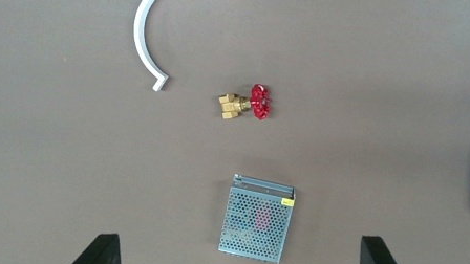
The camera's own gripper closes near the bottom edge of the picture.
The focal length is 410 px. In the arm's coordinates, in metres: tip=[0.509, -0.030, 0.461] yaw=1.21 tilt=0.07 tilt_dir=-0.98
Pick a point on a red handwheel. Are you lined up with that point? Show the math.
Red handwheel: pixel (260, 101)
Going straight down, the gripper lands at: (271, 102)
Error right in the picture ≈ -0.014 m
Error up in the picture ≈ 0.006 m
Picture right, in the arm's axes = (cos(yaw), sin(yaw)) = (cos(1.21), sin(1.21)) = (0.353, 0.936)
Picture up, in the arm's axes = (-sin(yaw), cos(yaw)) = (-0.936, 0.353)
Move = error right · picture right + error up · picture up = -0.014 · (0.353, 0.936) + 0.006 · (-0.936, 0.353) = (-0.011, -0.011) m
Goal = tip + move = (0.509, -0.030) + (-0.011, -0.011) = (0.498, -0.041) m
Distance to move = √((-0.011)² + (-0.011)²) = 0.016 m
Lined up (within 0.02 m)? 0.016 < 0.02, so yes
